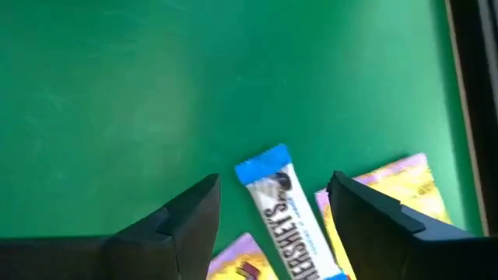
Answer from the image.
Prompt: How distant is the yellow candy packet at pixel x=401, y=180 from the gripper fingertips, in centimeters? Roughly is fine.
Response: 11 centimetres

